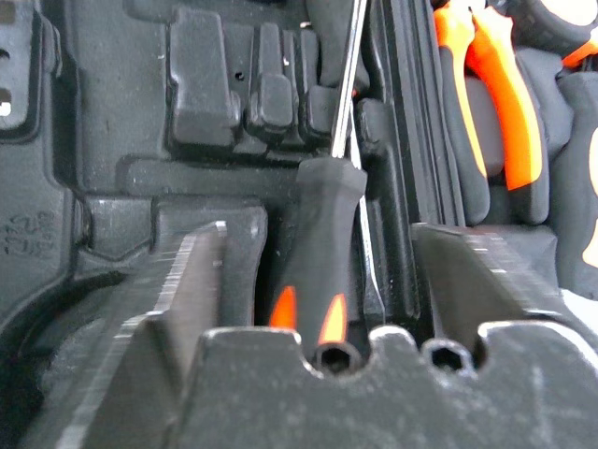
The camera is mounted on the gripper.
How far off is pixel <116, 256> from pixel <376, 79>?
Options: 5.7 centimeters | 11.6 centimeters | 1.4 centimeters | 2.8 centimeters
=> 11.6 centimeters
Which is at a greater distance from the camera, pixel <405, 251> or pixel <116, 256>?
Options: pixel <405, 251> | pixel <116, 256>
=> pixel <405, 251>
camera-to-pixel <376, 79> minus camera-to-pixel <322, 247>?
Options: 1.2 centimeters | 3.3 centimeters | 0.7 centimeters | 2.0 centimeters
=> 3.3 centimeters
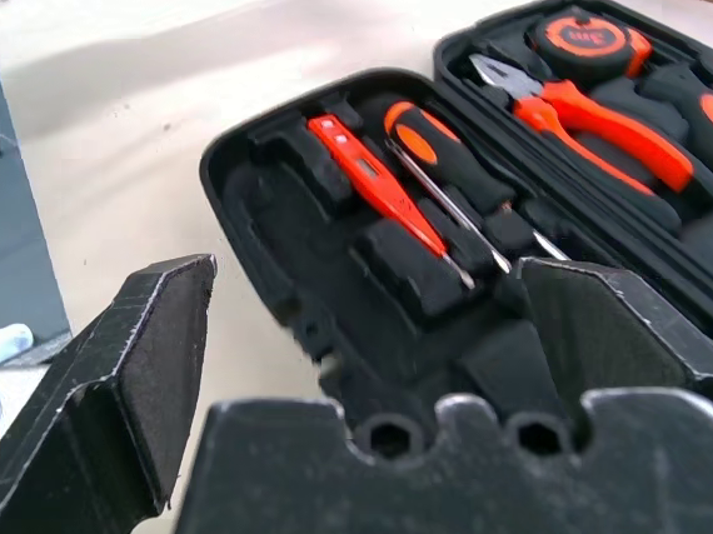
How far off is pixel <609, 190> from pixel <598, 261>?
Options: 1.8 centimeters | 3.5 centimeters | 0.9 centimeters | 7.0 centimeters
=> 3.5 centimeters
Which is at a greater distance from the camera, pixel <598, 261> or pixel <159, 45>?
Options: pixel <598, 261> | pixel <159, 45>
=> pixel <159, 45>
camera-to-pixel <609, 190> minus camera-to-pixel <163, 462>?
Options: 15.9 centimeters | 9.8 centimeters | 3.7 centimeters | 6.1 centimeters
=> 15.9 centimeters
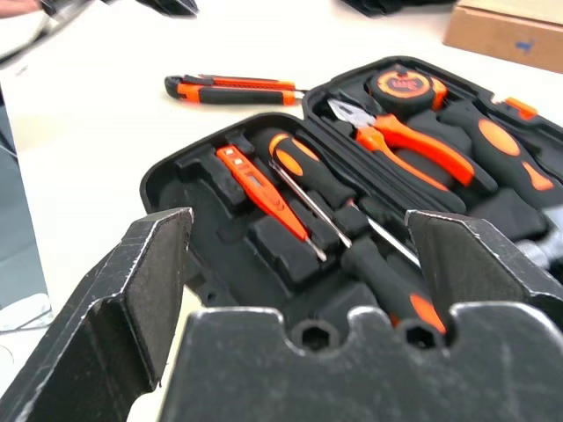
How far off is pixel <135, 395> from pixel <531, 243>?
Options: 23.4 centimeters | 33.4 centimeters
=> 23.4 centimeters
Which is at a greater distance from the camera, pixel <165, 320> or pixel <62, 294>?
Options: pixel <62, 294> | pixel <165, 320>
=> pixel <62, 294>
camera-to-pixel <531, 243> minus camera-to-pixel <135, 395>?
Options: 14.7 centimeters | 6.7 centimeters | 32.0 centimeters
=> 14.7 centimeters
